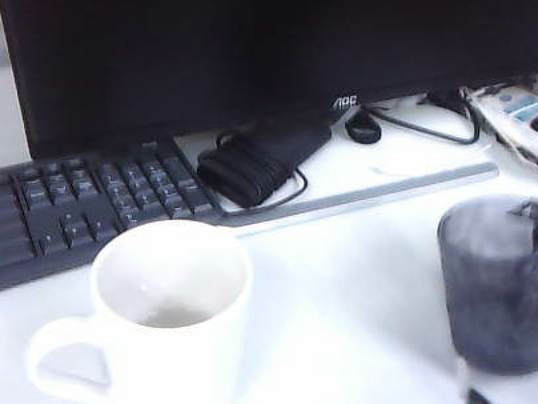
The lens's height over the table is 362 mm.
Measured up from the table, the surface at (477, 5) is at 172 mm.
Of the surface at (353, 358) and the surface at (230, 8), the surface at (230, 8) is higher.
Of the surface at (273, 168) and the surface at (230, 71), the surface at (230, 71) is higher.
